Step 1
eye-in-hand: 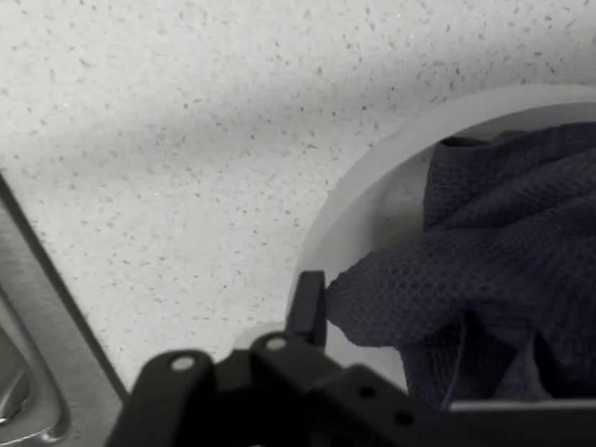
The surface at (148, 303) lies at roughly 313 mm from the camera.
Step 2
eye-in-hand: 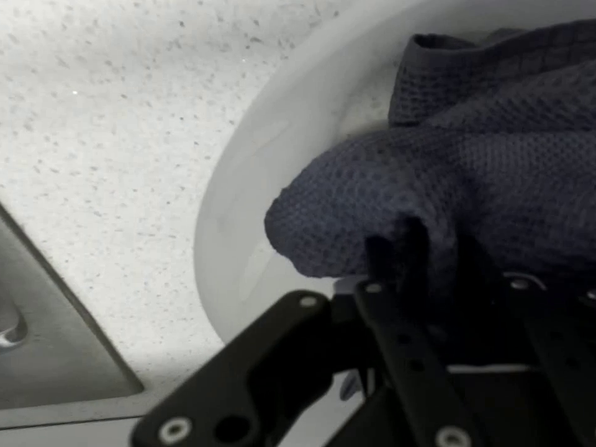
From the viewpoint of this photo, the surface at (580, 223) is 137 mm away.
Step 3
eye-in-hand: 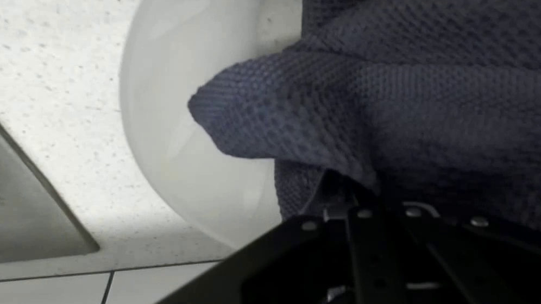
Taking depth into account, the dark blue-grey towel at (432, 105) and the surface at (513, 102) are 26 mm apart.
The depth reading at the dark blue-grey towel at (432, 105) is 144 mm.
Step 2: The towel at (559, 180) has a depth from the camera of 140 mm.
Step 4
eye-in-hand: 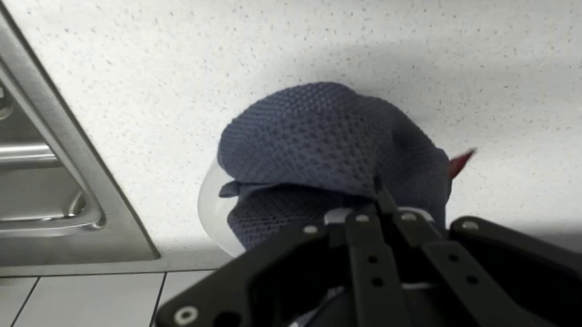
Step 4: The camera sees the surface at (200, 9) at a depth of 290 mm.
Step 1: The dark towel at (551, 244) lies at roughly 195 mm from the camera.
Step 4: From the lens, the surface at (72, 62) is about 325 mm away.
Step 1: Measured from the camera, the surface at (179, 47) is 239 mm away.
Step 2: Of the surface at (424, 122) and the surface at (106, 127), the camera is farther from the surface at (106, 127).
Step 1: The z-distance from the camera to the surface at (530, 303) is 182 mm.
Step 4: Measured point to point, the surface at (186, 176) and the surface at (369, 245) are 347 mm apart.
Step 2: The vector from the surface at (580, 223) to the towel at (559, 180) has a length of 15 mm.
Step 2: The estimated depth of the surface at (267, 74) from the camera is 191 mm.
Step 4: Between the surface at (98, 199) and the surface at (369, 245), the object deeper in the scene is the surface at (98, 199).
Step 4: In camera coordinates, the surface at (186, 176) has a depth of 421 mm.
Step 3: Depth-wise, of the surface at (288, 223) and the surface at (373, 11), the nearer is the surface at (288, 223).
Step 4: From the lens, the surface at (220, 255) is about 535 mm away.
